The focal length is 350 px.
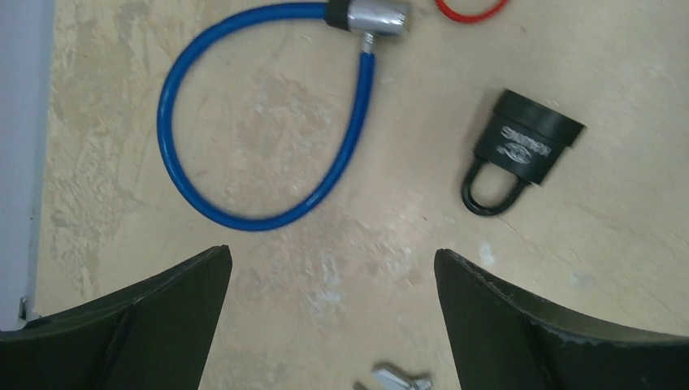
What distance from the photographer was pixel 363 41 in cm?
25.3

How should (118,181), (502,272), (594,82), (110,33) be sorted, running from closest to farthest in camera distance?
(594,82), (502,272), (110,33), (118,181)

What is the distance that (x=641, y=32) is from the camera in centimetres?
22.2

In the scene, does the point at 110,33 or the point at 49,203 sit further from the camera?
the point at 49,203

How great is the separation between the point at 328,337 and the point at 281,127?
205mm

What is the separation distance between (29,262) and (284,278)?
34.6 centimetres

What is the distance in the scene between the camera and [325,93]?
283mm

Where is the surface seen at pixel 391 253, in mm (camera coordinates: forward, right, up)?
(303, 36, -48)

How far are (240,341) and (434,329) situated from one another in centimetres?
20.5

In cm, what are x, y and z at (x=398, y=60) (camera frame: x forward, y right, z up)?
(26.3, 3.7, 10.4)

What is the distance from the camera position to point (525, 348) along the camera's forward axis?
0.07 metres

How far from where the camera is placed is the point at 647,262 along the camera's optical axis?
0.25 metres

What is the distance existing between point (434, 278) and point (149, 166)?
0.961ft

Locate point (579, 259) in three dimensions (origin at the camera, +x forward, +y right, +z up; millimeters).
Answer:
(265, 176, -47)

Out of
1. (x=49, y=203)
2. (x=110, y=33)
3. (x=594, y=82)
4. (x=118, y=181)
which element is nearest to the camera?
(x=594, y=82)

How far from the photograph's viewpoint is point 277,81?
0.29 m

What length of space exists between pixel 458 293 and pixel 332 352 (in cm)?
26.4

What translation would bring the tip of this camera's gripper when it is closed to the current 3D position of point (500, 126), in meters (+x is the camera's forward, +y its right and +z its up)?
(0.085, 0.109, 0.072)

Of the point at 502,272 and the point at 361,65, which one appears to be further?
the point at 502,272

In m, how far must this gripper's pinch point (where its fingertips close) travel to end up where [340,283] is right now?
0.18

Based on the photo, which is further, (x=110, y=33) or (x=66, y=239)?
(x=66, y=239)

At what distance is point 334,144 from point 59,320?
0.23m

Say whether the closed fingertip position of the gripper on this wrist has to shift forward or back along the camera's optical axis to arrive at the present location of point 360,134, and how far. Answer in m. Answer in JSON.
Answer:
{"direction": "forward", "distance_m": 0.135}

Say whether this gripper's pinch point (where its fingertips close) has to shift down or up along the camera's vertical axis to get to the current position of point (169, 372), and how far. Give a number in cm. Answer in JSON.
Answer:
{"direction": "down", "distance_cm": 2.5}

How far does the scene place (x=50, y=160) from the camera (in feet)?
1.24

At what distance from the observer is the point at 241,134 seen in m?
0.31

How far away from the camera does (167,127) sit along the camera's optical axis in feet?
1.06
